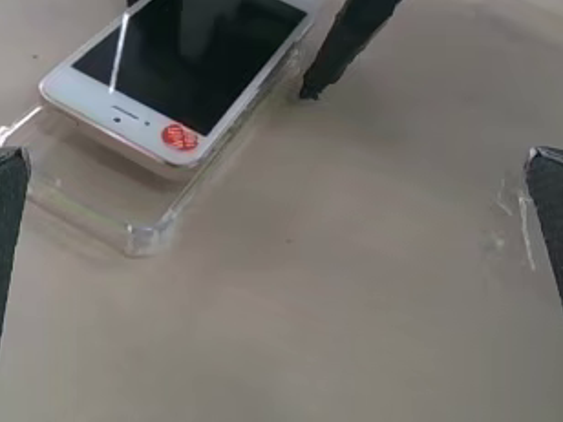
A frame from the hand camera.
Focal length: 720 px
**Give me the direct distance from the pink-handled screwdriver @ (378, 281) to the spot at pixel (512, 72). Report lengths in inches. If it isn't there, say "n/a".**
n/a

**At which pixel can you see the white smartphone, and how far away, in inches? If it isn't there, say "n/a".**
(178, 59), 9.3 inches

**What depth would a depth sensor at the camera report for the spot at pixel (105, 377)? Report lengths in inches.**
Around 6.7 inches

